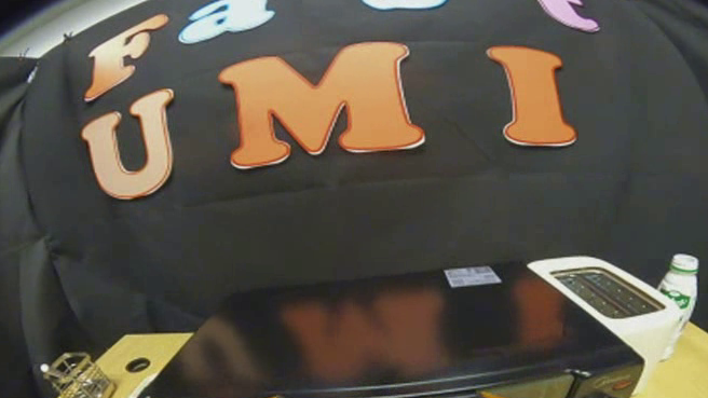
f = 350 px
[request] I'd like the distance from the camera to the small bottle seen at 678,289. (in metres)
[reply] 0.317
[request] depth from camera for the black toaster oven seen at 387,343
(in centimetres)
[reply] 25.2
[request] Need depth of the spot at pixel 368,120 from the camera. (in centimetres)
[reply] 74.7
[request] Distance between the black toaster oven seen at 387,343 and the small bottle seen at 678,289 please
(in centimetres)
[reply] 42.4
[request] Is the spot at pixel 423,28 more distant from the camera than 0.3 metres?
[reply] Yes
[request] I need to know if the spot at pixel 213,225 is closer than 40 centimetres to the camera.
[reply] No
